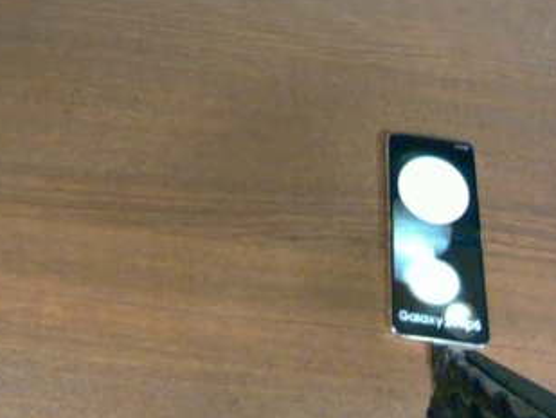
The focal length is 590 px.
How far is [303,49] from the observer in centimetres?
52.6

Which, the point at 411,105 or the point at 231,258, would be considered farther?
the point at 411,105

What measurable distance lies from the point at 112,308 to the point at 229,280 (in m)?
0.088

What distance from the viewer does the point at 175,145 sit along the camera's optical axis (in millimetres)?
467

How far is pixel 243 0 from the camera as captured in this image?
0.534 meters

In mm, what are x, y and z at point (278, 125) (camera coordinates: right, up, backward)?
(-2, 70, -492)

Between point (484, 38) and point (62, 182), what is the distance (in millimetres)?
404

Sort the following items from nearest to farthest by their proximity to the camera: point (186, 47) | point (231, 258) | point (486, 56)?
point (231, 258), point (186, 47), point (486, 56)

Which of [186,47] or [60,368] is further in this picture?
[186,47]

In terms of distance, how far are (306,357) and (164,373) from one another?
10.1cm

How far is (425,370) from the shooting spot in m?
0.444

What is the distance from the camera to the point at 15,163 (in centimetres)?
43.3

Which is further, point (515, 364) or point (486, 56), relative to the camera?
point (486, 56)

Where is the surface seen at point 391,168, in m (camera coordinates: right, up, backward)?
(0.089, 0.034, -0.495)

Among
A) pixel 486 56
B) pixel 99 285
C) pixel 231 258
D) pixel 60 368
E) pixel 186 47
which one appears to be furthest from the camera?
pixel 486 56

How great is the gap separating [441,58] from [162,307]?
33.5 cm

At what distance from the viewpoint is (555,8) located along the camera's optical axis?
1.965 ft

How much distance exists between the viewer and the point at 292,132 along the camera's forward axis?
49.3 centimetres

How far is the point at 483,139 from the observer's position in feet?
1.726

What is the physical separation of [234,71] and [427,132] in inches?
6.73

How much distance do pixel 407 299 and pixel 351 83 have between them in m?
0.190

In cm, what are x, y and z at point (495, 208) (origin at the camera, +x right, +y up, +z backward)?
(17.0, 0.2, -50.4)

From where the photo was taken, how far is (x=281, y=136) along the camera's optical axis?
1.606 feet
